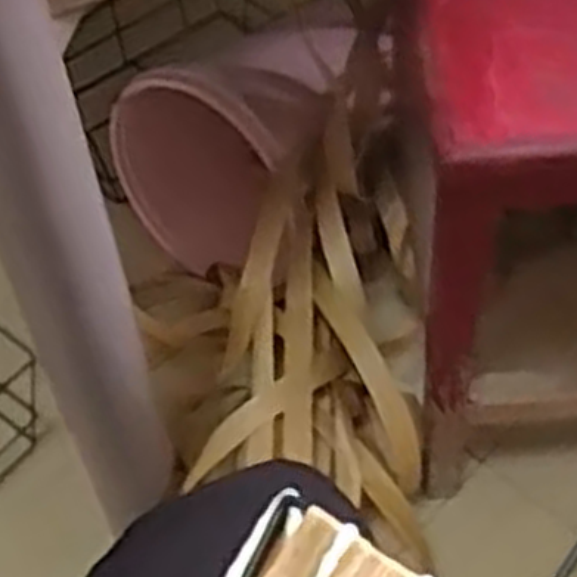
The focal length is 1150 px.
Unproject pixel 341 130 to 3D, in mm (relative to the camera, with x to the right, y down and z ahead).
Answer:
(47, -140, 1014)

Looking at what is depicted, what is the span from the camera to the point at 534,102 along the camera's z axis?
70.7 cm

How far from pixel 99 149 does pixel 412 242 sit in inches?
13.70

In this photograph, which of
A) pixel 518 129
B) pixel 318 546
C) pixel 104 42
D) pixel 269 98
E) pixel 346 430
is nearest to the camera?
pixel 318 546

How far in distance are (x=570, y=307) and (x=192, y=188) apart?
0.423 m

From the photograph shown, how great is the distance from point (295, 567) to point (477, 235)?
42.2 cm

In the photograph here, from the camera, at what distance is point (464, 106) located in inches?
28.08

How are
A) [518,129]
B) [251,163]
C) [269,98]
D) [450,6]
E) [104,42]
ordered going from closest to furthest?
[518,129] < [450,6] < [269,98] < [251,163] < [104,42]

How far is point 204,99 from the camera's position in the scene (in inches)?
44.07

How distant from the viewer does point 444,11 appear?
774mm

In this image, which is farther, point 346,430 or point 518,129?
point 346,430

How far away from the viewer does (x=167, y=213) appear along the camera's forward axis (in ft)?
4.165

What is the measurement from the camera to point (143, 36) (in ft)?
4.731

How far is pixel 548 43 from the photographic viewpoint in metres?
0.740

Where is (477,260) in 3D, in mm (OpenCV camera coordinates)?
(129, -19, 782)

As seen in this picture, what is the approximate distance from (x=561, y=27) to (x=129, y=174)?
58.7cm

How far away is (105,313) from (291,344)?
17.5cm

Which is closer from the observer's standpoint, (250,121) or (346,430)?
(346,430)

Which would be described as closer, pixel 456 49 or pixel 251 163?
pixel 456 49

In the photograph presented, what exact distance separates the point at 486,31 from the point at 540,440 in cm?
45.4

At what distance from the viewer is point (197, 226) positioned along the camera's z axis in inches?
50.75

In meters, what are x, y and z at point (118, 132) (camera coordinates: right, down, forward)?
(-0.169, -0.157, 1.161)

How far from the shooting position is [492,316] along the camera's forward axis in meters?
1.260
